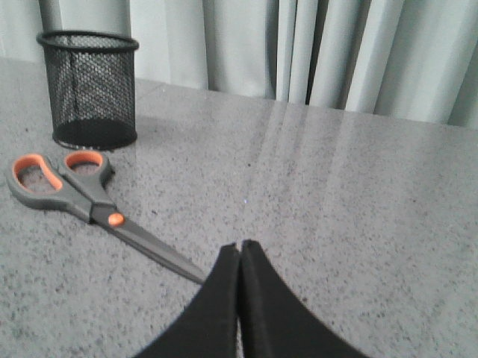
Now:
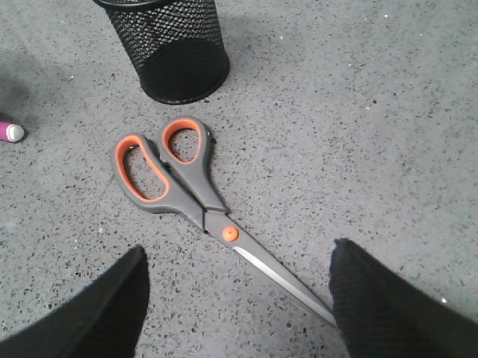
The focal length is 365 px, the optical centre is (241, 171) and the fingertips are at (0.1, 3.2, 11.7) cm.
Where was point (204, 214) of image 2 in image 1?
[92, 206]
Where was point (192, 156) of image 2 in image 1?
[90, 173]
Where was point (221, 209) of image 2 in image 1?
[110, 205]
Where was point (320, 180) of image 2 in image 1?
[203, 199]
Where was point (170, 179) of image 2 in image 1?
[64, 182]
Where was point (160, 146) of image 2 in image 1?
[60, 164]
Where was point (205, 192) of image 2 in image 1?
[97, 193]
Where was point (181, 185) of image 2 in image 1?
[74, 187]
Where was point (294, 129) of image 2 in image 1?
[186, 172]
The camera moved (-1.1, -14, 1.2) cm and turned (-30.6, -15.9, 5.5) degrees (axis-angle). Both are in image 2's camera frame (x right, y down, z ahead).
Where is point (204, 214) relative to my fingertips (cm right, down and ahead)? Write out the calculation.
In image 1: (92, 206)
Lens distortion: small
Without the rotation = (92, 206) rotated by (30.6, 15.9, -5.5) degrees = (189, 14)
Disparity in y = 14 - 214 = -200 px
Pixels from centre = 14 - 171 = -157 px
Depth = (focal length × move down - pixels from centre × move ahead) / disparity = (365 × (-14) - (-157) × 1.2) / (-200) = (-5110 - (-188.4)) / (-200) = -4921.6 / (-200) = 24.6 cm
Right of the camera = (x - centre x) × depth / focal length = (204 - 241) × 24.6 / 365 = -2.5 cm
Down from the camera = (y - centre y) × depth / focal length = (214 - 171) × 24.6 / 365 = 2.9 cm
Offset = (right, down, depth) - fingertips = (-2.5, 2.9, 24.6) - (0.1, 3.2, 11.7) = (-2.6, -0.3, 12.9) cm
Would closing now pinch that exact spot? no
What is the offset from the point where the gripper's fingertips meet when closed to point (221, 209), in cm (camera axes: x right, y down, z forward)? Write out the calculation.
In image 1: (110, 205)
Lens distortion: small
Without the rotation = (110, 205) rotated by (30.6, 15.9, -5.5) degrees = (206, 10)
Disparity in y = 10 - 209 = -199 px
Pixels from centre = 10 - 171 = -161 px
Depth = (focal length × move down - pixels from centre × move ahead) / disparity = (365 × (-14) - (-161) × 1.2) / (-199) = (-5110 - (-193.2)) / (-199) = -4916.8 / (-199) = 24.7 cm
Right of the camera = (x - centre x) × depth / focal length = (221 - 241) × 24.7 / 365 = -1.4 cm
Down from the camera = (y - centre y) × depth / focal length = (209 - 171) × 24.7 / 365 = 2.6 cm
Offset = (right, down, depth) - fingertips = (-1.4, 2.6, 24.7) - (0.1, 3.2, 11.7) = (-1.5, -0.6, 13.0) cm
Would closing now pinch that exact spot? no
